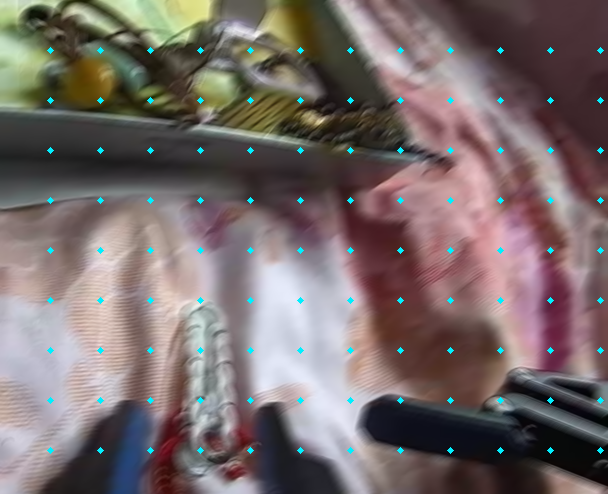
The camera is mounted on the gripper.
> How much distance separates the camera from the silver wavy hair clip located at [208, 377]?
Approximately 13.8 centimeters.
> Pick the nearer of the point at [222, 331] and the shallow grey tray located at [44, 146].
The shallow grey tray located at [44, 146].
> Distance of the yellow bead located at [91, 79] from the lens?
Approximately 14.0 centimeters.
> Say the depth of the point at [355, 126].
Approximately 23.8 centimeters.
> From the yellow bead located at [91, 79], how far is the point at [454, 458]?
Approximately 17.3 centimeters.
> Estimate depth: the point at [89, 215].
Approximately 13.0 centimeters.
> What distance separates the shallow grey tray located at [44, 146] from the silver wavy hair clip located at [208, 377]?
Approximately 8.1 centimeters.
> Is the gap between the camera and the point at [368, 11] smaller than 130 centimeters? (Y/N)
Y.
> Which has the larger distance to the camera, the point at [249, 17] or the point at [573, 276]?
The point at [573, 276].
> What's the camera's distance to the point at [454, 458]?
Approximately 15.1 centimeters.
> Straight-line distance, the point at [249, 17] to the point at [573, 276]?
Approximately 29.1 centimeters.
